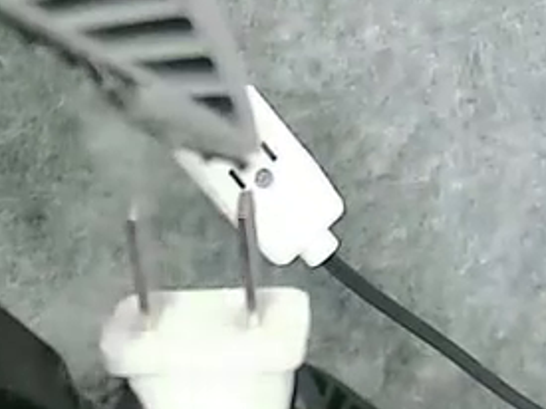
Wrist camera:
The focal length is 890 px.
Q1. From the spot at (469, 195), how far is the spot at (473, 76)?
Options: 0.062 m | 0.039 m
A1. 0.039 m

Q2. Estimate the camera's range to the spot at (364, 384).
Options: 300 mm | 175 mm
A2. 300 mm

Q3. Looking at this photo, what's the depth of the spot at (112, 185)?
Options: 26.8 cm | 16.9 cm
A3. 26.8 cm

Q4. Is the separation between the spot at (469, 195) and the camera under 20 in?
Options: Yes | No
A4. Yes

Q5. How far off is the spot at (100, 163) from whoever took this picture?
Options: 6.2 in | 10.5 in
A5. 10.5 in

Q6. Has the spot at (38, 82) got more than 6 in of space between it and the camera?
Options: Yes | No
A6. Yes

